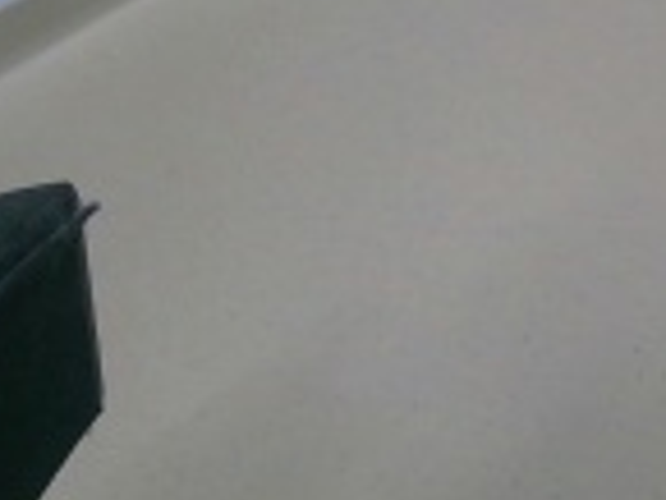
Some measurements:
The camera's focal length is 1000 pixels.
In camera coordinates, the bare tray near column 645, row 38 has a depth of 21 centimeters.
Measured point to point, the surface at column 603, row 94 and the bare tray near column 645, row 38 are 2 centimeters apart.
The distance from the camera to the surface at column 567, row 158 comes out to 19 centimeters.
